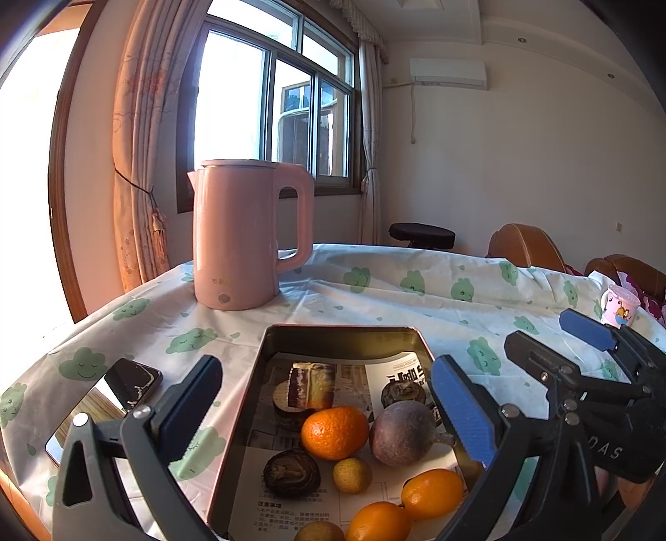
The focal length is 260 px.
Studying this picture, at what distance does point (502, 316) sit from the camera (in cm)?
34.8

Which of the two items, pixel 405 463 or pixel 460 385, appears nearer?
pixel 460 385

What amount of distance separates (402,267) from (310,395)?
0.321 m

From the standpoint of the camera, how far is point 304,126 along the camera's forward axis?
1.615 metres

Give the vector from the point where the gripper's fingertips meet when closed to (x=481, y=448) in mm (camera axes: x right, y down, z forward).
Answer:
(48, 16, -75)

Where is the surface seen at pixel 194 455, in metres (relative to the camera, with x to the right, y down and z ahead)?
(-0.097, 0.126, 0.137)

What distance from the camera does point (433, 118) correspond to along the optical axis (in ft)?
6.487

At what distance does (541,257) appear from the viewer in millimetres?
1010

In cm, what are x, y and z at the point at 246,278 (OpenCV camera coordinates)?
(-11.4, -1.0, 35.1)

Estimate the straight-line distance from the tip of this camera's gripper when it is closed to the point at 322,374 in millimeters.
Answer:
44

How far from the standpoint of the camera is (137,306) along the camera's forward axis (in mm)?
285

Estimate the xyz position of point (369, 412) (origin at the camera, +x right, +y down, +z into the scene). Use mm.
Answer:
(37, 109, 195)

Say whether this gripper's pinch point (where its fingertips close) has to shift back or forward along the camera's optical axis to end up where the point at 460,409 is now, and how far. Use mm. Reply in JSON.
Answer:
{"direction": "back", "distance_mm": 57}

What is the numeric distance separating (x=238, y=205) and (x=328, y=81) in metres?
2.032

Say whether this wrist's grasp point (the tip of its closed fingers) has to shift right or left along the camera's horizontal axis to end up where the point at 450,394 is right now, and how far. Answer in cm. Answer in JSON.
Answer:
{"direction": "right", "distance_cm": 4.9}

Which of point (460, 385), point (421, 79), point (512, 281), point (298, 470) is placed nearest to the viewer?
point (460, 385)

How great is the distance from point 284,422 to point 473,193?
2579 mm

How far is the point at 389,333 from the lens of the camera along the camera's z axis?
245mm

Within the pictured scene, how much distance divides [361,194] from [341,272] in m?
2.089

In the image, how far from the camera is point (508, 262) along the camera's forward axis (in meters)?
0.422

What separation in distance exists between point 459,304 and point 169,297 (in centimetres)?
45.9

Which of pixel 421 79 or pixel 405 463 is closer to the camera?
pixel 405 463

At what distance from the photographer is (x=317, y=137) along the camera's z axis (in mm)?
1672

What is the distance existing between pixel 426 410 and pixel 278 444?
0.110 meters

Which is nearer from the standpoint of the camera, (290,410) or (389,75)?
(290,410)

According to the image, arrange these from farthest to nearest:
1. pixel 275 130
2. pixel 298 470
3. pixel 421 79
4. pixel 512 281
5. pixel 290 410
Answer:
pixel 421 79 > pixel 275 130 > pixel 512 281 > pixel 290 410 > pixel 298 470

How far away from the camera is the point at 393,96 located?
81.41 inches
